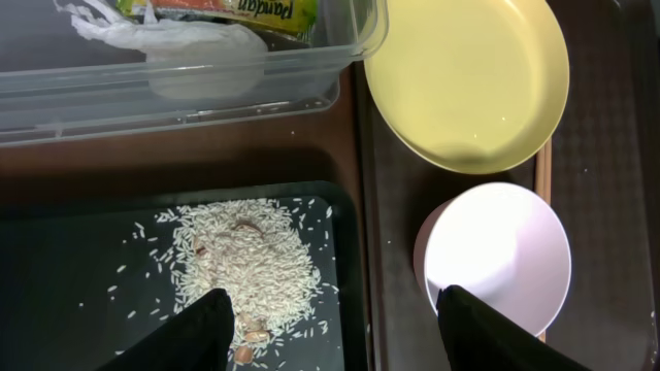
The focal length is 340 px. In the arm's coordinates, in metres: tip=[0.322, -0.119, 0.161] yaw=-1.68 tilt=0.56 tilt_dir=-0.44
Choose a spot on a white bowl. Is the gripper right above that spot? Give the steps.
White bowl: at (491, 243)
Spot straight below the gripper: (286, 245)
Error right in the picture ≈ 0.173 m
Error up in the picture ≈ 0.000 m
Picture right, in the arm's axes = (cos(yaw), sin(yaw)) = (cos(-1.68), sin(-1.68)) = (-0.109, -0.994)
Picture up, in the arm's axes = (-sin(yaw), cos(yaw)) = (0.994, -0.109)
Move = error right × picture right + error up × picture up = 0.173 × (-0.109, -0.994) + 0.000 × (0.994, -0.109) = (-0.019, -0.172) m
New position = tip + move = (0.322, -0.119) + (-0.019, -0.172) = (0.303, -0.291) m
Distance to move = √((-0.019)² + (-0.172)²) = 0.173 m
Lined up (within 0.02 m)? 0.173 ≥ 0.02, so no
